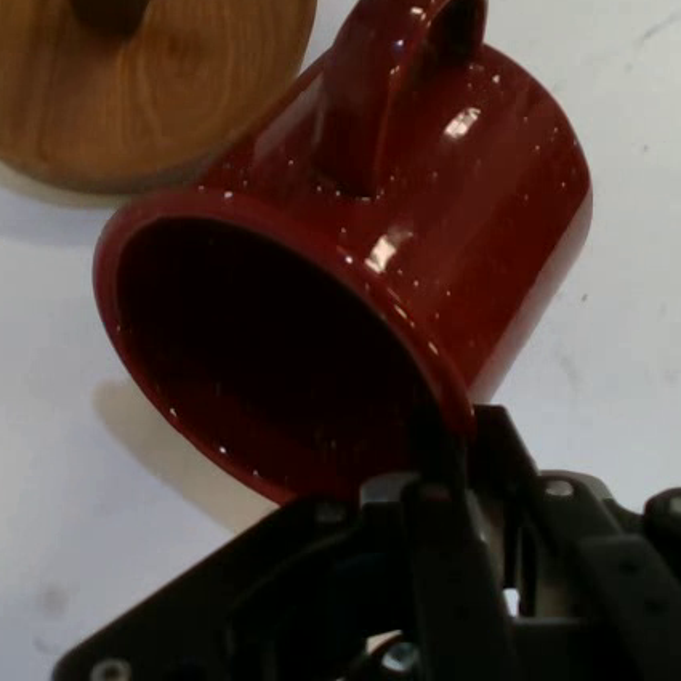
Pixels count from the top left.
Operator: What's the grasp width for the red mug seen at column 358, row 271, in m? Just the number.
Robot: 0.066
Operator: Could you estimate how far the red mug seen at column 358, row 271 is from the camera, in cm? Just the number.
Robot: 16.1
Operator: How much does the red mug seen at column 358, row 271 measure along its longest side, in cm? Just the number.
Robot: 11.0
